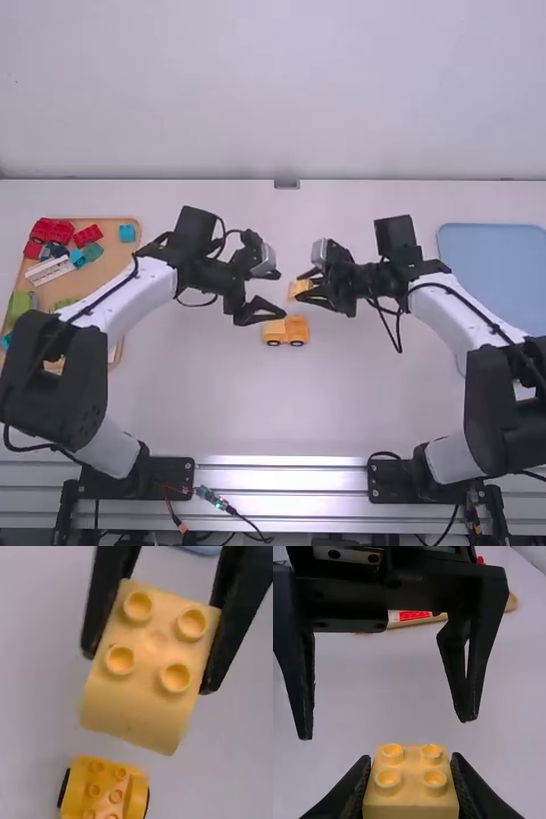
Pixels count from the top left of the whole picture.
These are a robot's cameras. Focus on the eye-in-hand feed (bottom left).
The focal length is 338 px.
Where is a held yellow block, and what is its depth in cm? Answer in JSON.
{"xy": [145, 665], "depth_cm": 9.4}
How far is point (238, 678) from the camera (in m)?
0.35
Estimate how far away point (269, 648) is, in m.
0.39
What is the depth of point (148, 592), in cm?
9.7
